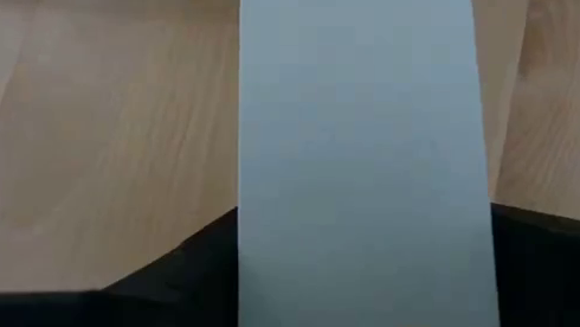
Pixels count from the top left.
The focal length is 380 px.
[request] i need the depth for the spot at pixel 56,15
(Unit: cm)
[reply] 13.7 cm
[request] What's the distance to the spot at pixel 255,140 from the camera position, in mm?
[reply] 81 mm
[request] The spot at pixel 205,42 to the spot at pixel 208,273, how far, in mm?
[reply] 91 mm
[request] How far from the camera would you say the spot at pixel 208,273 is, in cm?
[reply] 6.4 cm
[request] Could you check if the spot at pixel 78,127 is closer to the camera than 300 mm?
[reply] Yes
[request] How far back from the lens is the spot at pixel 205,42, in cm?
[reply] 13.1 cm
